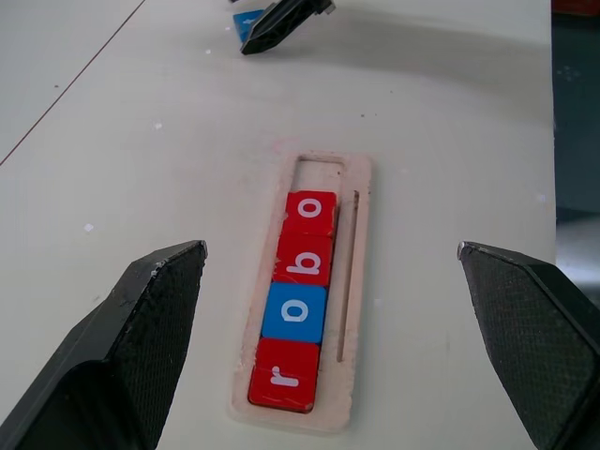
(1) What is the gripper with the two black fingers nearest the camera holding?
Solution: Nothing; its fingers are open and empty.
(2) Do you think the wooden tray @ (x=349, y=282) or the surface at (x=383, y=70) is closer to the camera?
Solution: wooden tray @ (x=349, y=282)
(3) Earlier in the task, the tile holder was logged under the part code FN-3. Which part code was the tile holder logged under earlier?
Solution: The tile holder was logged under the part code FN-3.
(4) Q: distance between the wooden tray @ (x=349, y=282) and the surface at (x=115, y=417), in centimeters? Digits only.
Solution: 16.1
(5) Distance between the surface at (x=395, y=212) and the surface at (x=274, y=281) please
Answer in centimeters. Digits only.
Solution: 8.9
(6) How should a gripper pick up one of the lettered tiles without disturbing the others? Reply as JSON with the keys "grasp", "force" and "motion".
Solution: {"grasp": "pinch opposite edges of the tile", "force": "gentle", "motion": "lift straight up slowly"}
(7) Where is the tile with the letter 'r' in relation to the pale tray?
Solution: The 'r' tile is inside the pale tray, at the end of the row nearest the camera.
